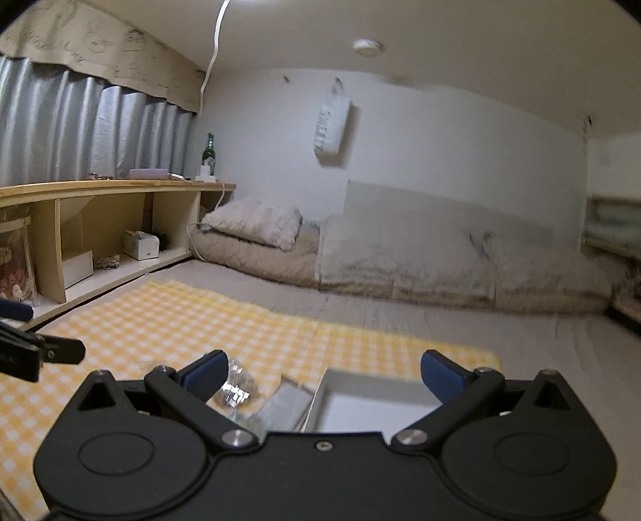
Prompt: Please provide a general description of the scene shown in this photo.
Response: The photo shows a room with a bed, on which a checked cloth, an open white box and some small items have been placed. Pillows and cushions line the far side of the bed, and a wooden shelf unit stands beneath a curtained window on the left. Black gripper parts with dark blue pads appear in the foreground.

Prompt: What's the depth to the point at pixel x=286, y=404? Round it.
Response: 44 cm

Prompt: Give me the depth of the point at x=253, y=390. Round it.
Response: 47 cm

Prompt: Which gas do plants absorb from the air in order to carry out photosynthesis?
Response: Plants absorb carbon dioxide from the air for photosynthesis.

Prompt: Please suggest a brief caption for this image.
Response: Robotic gripper above a bed

